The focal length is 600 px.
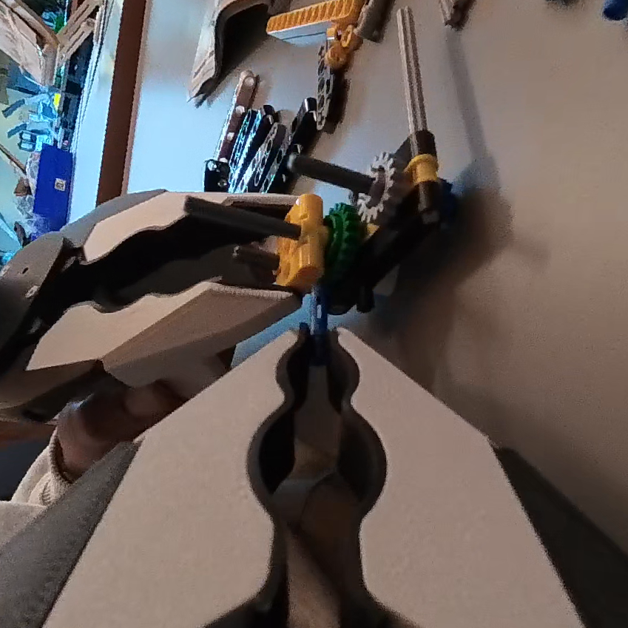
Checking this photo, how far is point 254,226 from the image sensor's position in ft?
0.537

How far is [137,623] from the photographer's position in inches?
2.51

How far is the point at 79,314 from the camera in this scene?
0.680ft

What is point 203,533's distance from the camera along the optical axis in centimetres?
7.6

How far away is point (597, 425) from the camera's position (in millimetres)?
108
